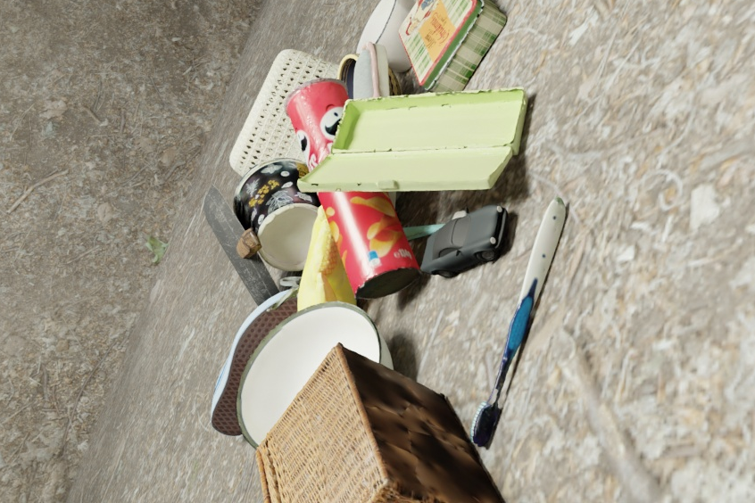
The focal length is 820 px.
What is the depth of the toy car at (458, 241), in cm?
70.4
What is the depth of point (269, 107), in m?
1.203
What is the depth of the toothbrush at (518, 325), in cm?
59.0
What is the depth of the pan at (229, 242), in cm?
105.6
